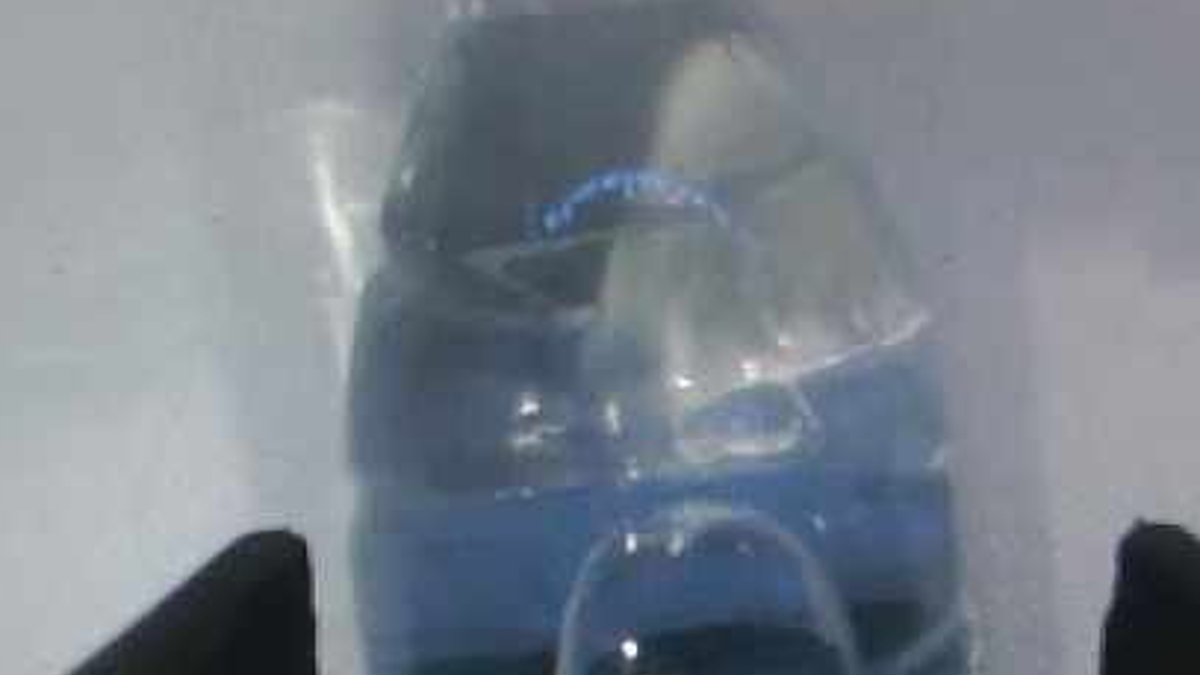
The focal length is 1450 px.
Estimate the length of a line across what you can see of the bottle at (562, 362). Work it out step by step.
True size ≈ 6.7 cm
Edge pixels: (353, 383), (931, 326)
Apparent size = √((931 − 353)² + (383 − 326)²) = 581 px
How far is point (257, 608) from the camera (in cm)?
10.3
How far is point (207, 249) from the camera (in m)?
0.162
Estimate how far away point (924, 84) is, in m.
0.164
